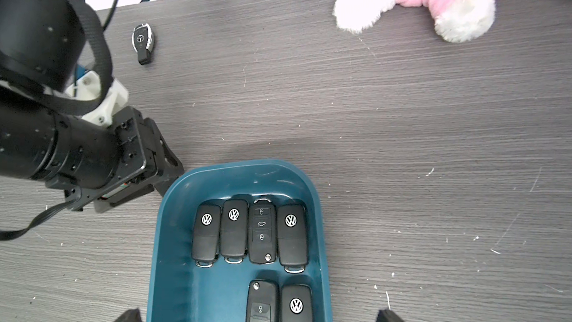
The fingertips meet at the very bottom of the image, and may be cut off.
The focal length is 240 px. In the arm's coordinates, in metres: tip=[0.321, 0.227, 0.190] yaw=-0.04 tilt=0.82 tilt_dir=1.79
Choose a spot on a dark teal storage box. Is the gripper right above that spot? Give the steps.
Dark teal storage box: pixel (163, 265)
Where the gripper would land: (308, 290)
Error right in the picture ≈ -0.142 m
Error up in the picture ≈ 0.021 m
Picture right, in the arm's axes = (cos(yaw), sin(yaw)) = (cos(-0.04), sin(-0.04)) = (0.999, -0.040)
Picture up, in the arm's axes = (-sin(yaw), cos(yaw)) = (0.040, 0.999)
Move = error right × picture right + error up × picture up = -0.142 × (0.999, -0.040) + 0.021 × (0.040, 0.999) = (-0.141, 0.027) m
Target = tip + move = (0.321, 0.227) + (-0.141, 0.027) = (0.180, 0.254) m
Length of the move = √((-0.141)² + 0.027²) = 0.144 m
Lined up (within 0.02 m)? 0.144 ≥ 0.02, so no
